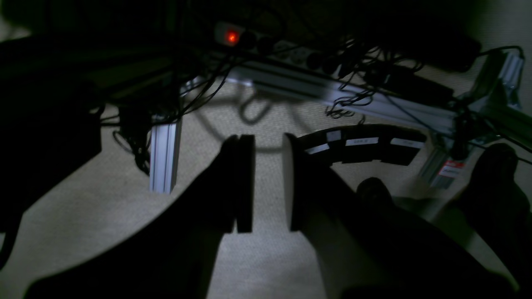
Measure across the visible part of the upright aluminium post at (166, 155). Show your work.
Real size ≈ 7.5 cm
Opposite edges: (150, 154), (178, 156)
Apparent size = √((178 - 150)² + (156 - 154)²) = 28 px
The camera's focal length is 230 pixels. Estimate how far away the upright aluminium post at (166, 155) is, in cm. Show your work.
Depth = focal length · real size / apparent size = 230 · 7.5 / 28 = 61.6 cm
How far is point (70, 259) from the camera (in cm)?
91.2
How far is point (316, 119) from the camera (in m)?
0.671
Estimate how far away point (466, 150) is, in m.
0.633
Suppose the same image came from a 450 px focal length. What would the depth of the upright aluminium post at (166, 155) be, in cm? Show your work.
Depth = focal length · real size / apparent size = 450 · 7.5 / 28 = 120.5 cm
